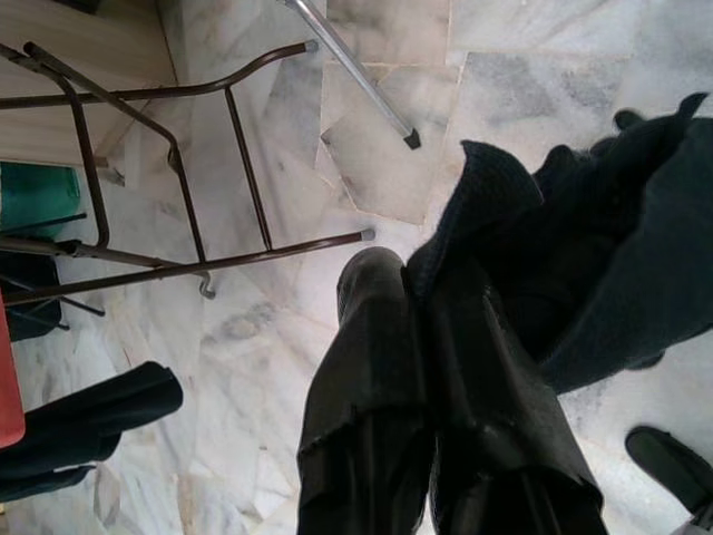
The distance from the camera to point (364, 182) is 94.5 cm.
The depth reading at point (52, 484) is 64.9 cm.
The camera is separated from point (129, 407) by 69.0 cm.
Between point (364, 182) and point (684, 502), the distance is 74.5 cm.
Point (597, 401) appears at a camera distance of 73.0 cm.
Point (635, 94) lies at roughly 66.5 cm from the camera.
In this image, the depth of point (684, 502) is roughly 64.5 cm.
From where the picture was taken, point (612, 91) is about 68.1 cm away.
